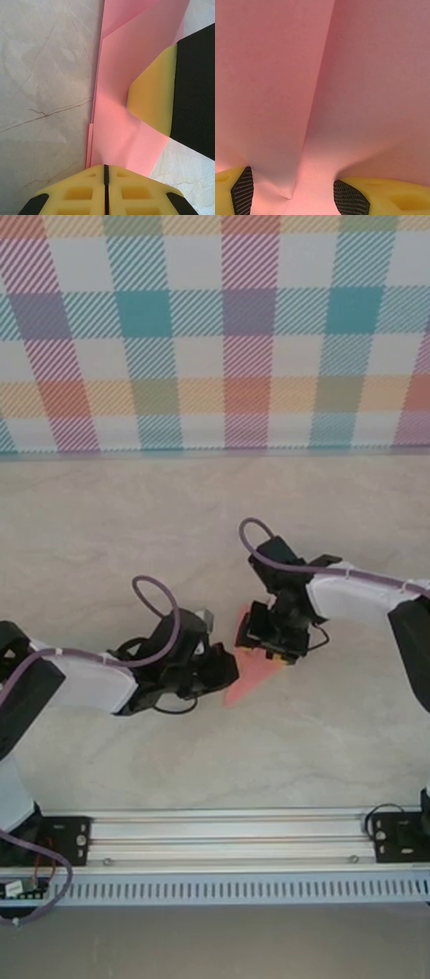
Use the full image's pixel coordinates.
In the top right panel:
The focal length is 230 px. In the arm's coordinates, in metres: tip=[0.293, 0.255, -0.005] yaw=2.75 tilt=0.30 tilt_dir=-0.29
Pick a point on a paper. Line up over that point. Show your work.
Paper: at (288, 69)
Where the gripper would land: (300, 177)
Gap right in the image ≈ -0.002 m
Gap up in the image ≈ 0.049 m
Image right, in the arm's axes = (cos(yaw), sin(yaw)) = (cos(2.75), sin(2.75)) = (-0.924, 0.382)
Image up, in the arm's axes = (-sin(yaw), cos(yaw)) = (-0.382, -0.924)
Move = gap right × image right + gap up × image up = -0.002 × (-0.924, 0.382) + 0.049 × (-0.382, -0.924) = (-0.017, -0.046) m
New position = tip + move = (0.293, 0.255) + (-0.017, -0.046) = (0.276, 0.209) m
Length of the move = √((-0.017)² + (-0.046)²) = 0.049 m
Already lined up (within 0.02 m)? 0.049 ≥ 0.02, so no
